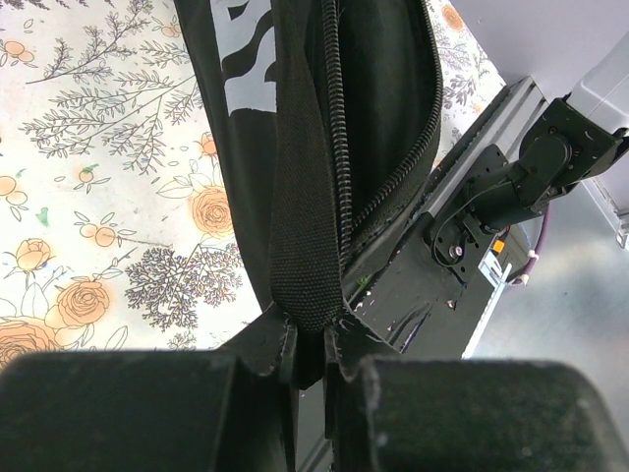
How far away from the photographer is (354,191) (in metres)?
0.129

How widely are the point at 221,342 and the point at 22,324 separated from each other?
11.4 cm

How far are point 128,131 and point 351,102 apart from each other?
0.638ft

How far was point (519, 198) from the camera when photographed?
1.229 feet

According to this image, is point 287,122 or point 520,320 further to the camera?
point 520,320

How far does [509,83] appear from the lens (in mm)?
626

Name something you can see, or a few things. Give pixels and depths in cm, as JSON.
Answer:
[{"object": "partly open zipper", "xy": [339, 129], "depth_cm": 11.6}]

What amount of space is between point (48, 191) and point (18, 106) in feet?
0.188

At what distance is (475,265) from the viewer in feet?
1.340

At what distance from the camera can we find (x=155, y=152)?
27.4 centimetres

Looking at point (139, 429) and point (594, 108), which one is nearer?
point (139, 429)

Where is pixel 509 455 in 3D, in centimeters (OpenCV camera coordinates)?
(1.5, 1.6, 2.8)

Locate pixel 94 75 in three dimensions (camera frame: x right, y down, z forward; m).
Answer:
(-0.155, -0.115, 0.265)

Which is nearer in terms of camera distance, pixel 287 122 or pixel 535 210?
pixel 287 122

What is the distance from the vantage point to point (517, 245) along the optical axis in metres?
0.467

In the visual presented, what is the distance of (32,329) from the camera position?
213mm

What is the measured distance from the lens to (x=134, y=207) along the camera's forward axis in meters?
0.257

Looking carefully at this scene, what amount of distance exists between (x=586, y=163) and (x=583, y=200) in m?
0.335
